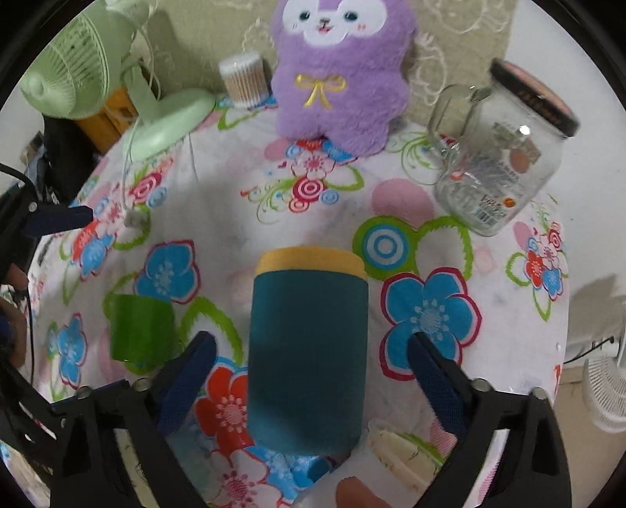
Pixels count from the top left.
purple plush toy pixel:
(341, 74)
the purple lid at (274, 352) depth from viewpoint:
not found
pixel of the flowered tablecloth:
(243, 211)
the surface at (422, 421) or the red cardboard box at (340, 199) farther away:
not in view
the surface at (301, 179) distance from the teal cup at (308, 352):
0.158 meters
